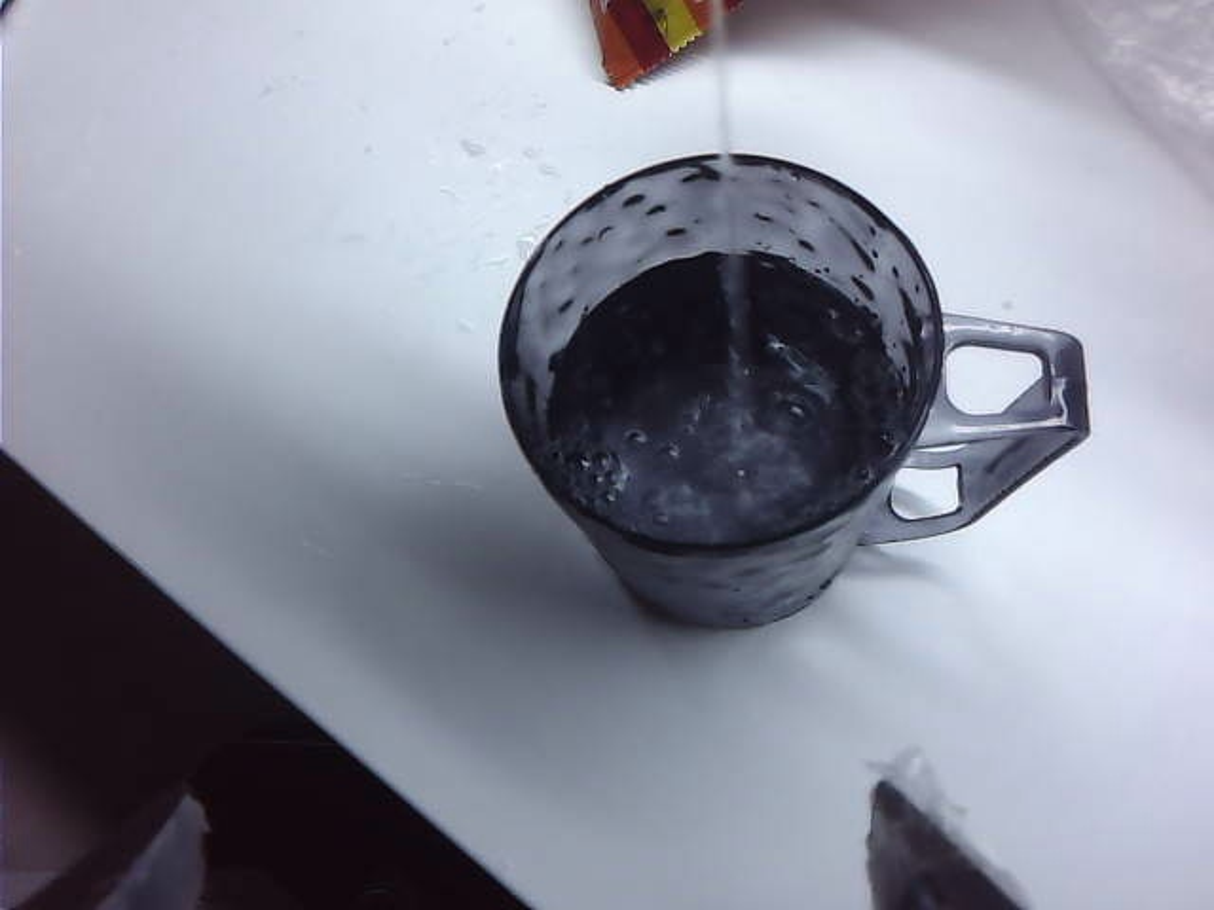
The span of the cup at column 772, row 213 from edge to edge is 7.4 centimetres.
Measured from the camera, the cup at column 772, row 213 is 17.2 centimetres away.
